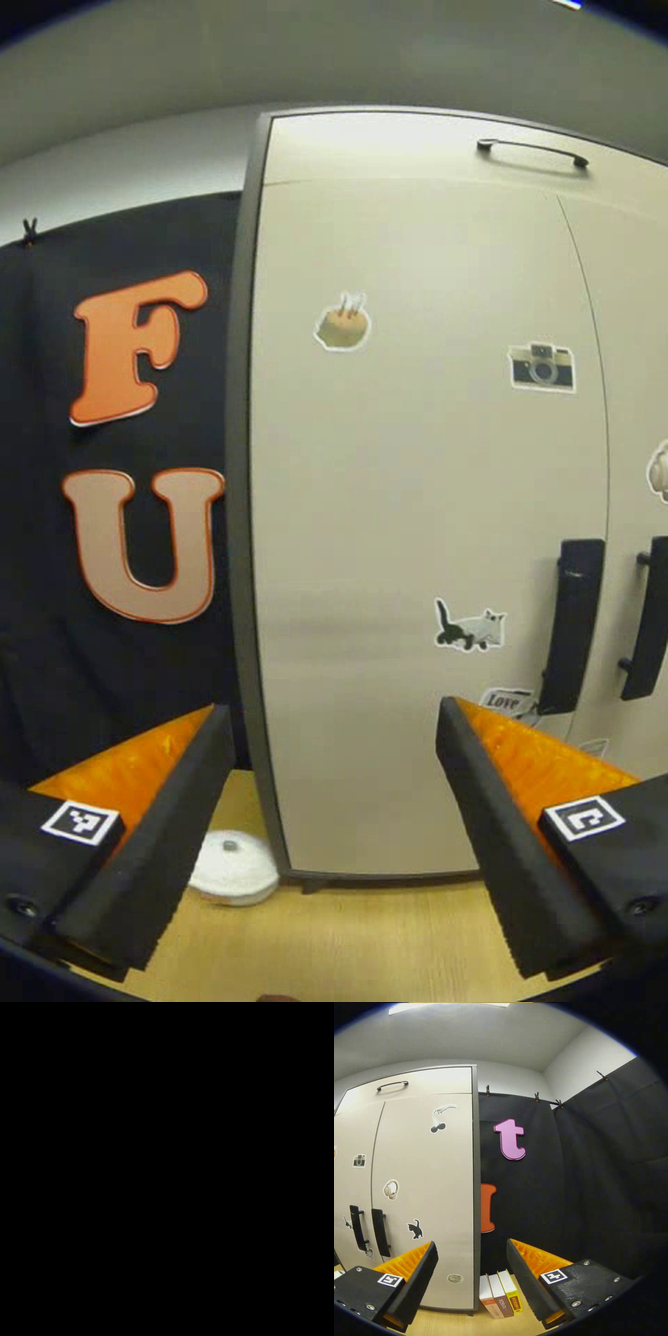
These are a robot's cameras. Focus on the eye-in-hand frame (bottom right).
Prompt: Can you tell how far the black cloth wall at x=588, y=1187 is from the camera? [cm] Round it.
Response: Looks like 80 centimetres.

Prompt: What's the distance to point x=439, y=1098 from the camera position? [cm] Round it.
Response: Roughly 33 centimetres.

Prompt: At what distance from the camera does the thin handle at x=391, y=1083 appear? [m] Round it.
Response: About 0.29 metres from the camera.

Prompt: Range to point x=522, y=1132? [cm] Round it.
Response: 96 centimetres or so.

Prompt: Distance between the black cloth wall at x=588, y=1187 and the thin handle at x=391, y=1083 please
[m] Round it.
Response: About 1.09 metres apart.

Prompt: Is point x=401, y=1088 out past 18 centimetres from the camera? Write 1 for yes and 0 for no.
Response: 1

